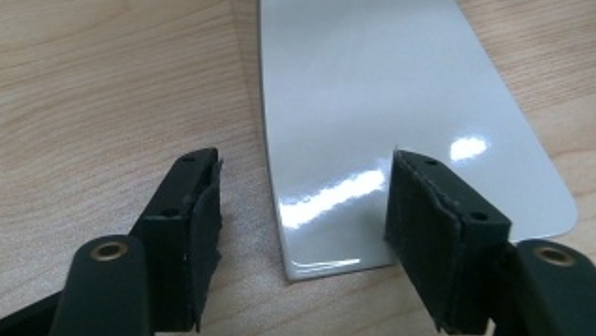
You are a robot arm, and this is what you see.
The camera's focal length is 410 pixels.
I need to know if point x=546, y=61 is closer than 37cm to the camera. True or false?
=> True
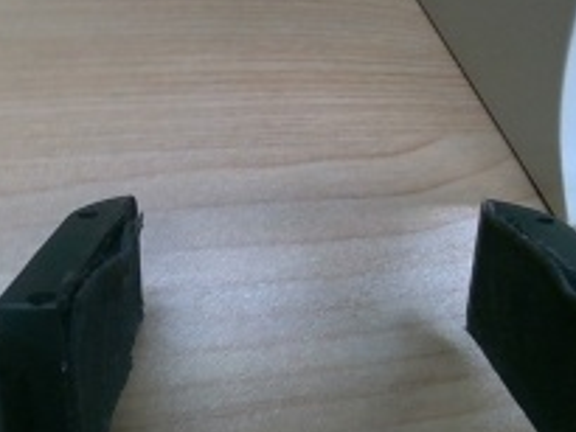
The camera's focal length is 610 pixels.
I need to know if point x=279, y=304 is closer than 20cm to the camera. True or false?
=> True
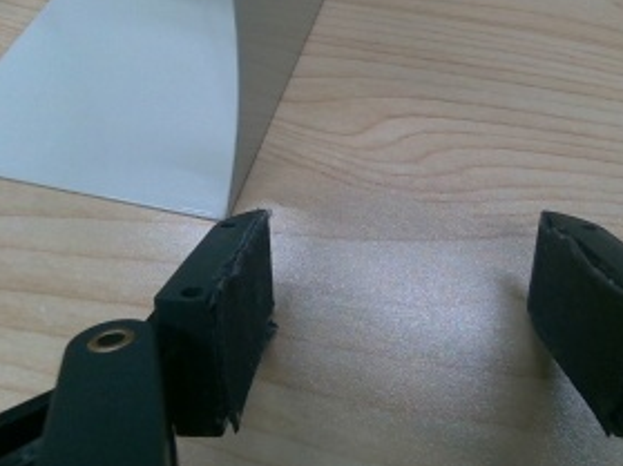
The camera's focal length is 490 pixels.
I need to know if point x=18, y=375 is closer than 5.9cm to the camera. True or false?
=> False
